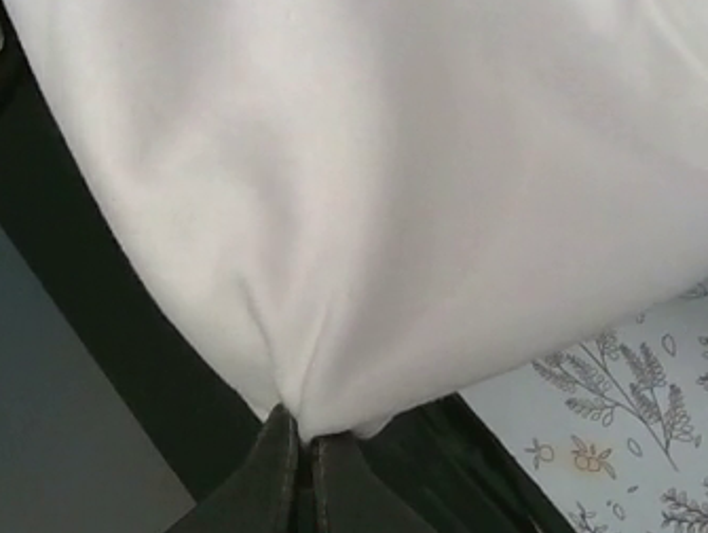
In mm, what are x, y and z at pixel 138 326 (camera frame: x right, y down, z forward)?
(-103, 29, 390)

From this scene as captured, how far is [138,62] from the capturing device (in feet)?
0.454

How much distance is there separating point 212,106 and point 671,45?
13.1 centimetres

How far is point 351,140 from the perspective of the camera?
137mm

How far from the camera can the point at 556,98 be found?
0.602ft

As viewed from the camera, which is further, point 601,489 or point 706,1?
point 601,489

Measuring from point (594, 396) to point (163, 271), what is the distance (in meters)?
0.195

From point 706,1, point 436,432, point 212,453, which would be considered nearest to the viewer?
point 706,1

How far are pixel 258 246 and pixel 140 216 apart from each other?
0.020 meters

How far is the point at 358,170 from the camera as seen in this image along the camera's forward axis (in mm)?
135

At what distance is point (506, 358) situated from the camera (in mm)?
150

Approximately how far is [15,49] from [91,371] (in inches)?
6.57

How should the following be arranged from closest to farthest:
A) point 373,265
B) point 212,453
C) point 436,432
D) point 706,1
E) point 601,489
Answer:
point 373,265 < point 706,1 < point 601,489 < point 436,432 < point 212,453

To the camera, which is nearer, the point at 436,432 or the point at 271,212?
the point at 271,212

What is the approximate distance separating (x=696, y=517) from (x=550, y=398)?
2.36 inches

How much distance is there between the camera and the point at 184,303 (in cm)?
13.3

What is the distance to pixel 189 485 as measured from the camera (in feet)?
1.245

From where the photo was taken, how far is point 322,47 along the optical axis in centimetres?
14.7

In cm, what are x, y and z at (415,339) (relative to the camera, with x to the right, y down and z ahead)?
(1.0, 1.2, 13.5)

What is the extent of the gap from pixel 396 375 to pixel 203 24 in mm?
68

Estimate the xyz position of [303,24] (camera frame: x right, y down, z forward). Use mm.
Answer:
(-9, -42, 148)

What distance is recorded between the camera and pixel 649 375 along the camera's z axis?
277mm

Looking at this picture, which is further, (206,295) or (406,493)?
(406,493)
